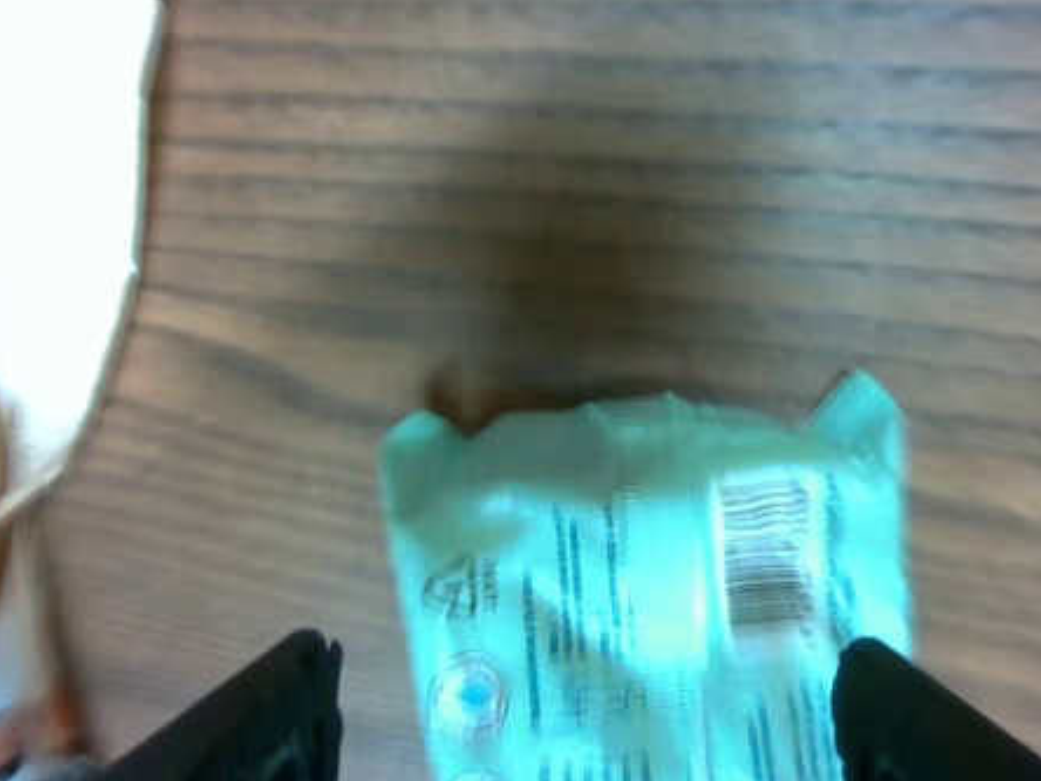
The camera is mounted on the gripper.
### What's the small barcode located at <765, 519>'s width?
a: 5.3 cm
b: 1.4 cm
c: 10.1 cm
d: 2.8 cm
b

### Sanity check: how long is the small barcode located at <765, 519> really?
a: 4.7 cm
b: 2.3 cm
b

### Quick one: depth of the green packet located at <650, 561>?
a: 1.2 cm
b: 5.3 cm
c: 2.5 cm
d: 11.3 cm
d

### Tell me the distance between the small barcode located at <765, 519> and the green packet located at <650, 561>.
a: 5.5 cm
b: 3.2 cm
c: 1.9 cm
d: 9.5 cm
c

